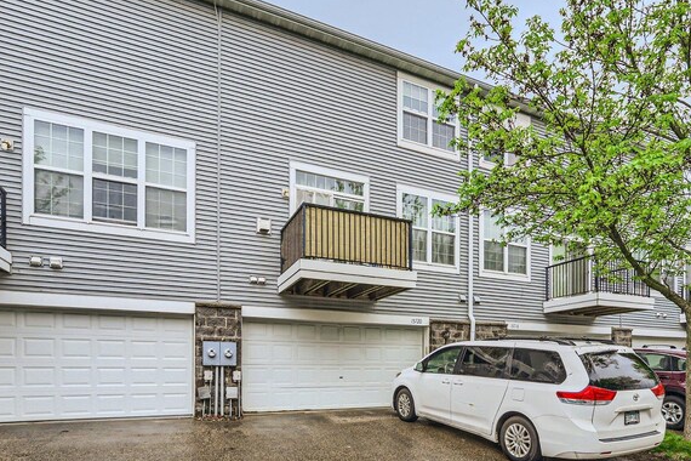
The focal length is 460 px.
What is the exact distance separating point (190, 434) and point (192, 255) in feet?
10.2

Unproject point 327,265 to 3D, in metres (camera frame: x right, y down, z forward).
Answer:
(-0.31, 0.61, 8.09)

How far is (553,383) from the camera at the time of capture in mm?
5515

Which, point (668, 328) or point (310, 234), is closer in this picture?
point (310, 234)

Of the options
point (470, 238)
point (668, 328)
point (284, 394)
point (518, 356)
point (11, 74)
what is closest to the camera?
point (518, 356)

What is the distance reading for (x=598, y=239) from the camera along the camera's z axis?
337 inches

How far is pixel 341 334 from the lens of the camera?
386 inches

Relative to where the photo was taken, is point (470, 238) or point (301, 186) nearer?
point (301, 186)

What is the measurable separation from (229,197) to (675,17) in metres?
7.85

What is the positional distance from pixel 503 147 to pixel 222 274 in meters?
5.52

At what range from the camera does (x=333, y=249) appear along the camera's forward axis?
8257 millimetres

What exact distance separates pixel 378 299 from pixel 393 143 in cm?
367

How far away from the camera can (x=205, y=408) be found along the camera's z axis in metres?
8.15

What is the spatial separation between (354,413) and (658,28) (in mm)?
8226

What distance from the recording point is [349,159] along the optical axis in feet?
33.6

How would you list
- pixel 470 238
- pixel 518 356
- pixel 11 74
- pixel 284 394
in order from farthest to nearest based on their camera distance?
pixel 470 238, pixel 284 394, pixel 11 74, pixel 518 356

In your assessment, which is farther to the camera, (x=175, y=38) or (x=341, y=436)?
(x=175, y=38)

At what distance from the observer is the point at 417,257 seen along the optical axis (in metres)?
10.6

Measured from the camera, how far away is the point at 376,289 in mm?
9116

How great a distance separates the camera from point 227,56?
30.3 ft

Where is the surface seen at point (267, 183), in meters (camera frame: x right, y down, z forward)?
(-1.58, -0.94, 9.33)

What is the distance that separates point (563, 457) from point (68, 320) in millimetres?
7645

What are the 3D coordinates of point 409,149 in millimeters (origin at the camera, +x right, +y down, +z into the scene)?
(1537, -1940, 11001)
